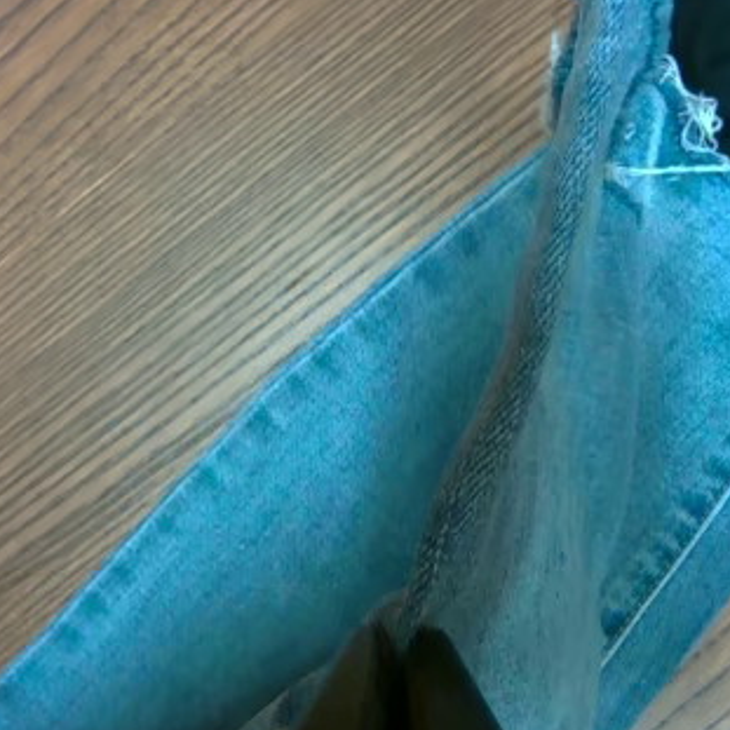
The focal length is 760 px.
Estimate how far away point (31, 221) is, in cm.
25.7
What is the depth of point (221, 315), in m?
0.252
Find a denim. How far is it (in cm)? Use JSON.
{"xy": [627, 475], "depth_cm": 23.7}
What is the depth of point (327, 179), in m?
0.249
